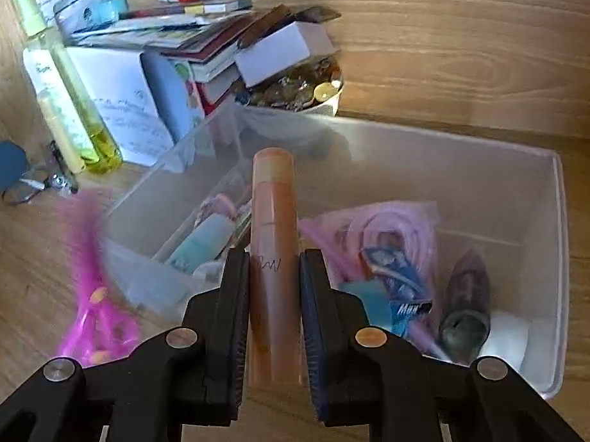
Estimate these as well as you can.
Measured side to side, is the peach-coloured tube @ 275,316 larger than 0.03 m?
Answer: No
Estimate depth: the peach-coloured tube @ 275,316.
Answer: It's 4.2 in away.
